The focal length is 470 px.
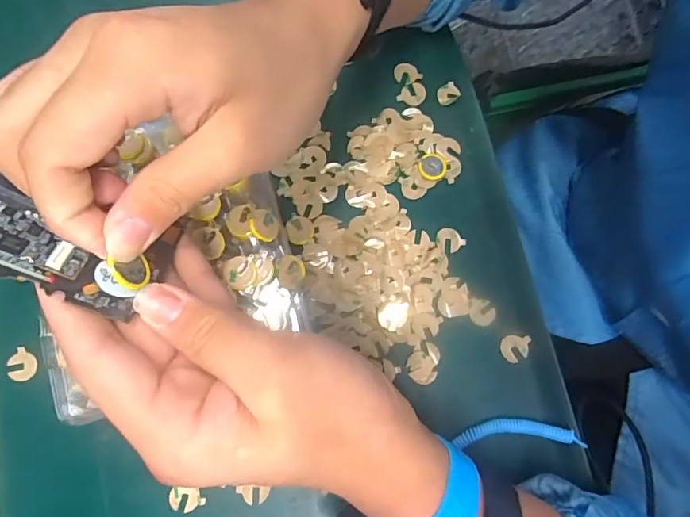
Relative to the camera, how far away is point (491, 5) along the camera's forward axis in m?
0.390

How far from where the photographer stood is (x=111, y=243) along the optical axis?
17.9cm

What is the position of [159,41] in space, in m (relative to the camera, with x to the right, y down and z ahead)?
(-0.062, -0.072, 0.156)

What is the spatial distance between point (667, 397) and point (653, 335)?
4.02 inches

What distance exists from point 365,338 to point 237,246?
0.336 feet

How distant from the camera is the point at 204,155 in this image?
179 millimetres

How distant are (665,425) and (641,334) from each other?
0.385ft

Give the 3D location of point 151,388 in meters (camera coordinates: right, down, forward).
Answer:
(-0.069, 0.046, 0.166)

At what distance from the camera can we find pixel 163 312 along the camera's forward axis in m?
0.186

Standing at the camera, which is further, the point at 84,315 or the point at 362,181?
the point at 362,181

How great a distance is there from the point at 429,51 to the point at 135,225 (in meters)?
0.260

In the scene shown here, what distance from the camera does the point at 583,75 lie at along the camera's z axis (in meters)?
0.514

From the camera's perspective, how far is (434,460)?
198 millimetres

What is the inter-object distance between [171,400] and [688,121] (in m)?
0.320

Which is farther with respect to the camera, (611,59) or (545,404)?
(611,59)

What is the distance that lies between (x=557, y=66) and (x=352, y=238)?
348 millimetres

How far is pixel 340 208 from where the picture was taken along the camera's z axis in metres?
0.327

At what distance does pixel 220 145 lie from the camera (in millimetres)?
179

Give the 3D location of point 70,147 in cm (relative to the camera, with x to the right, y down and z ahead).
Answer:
(-9.1, -3.7, 15.6)

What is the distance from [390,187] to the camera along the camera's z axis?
331 mm

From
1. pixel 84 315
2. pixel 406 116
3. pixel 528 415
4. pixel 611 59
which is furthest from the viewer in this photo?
pixel 611 59

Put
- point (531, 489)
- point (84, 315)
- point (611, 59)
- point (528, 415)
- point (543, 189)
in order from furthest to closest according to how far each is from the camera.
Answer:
1. point (611, 59)
2. point (543, 189)
3. point (528, 415)
4. point (531, 489)
5. point (84, 315)

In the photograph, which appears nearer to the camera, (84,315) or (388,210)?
(84,315)
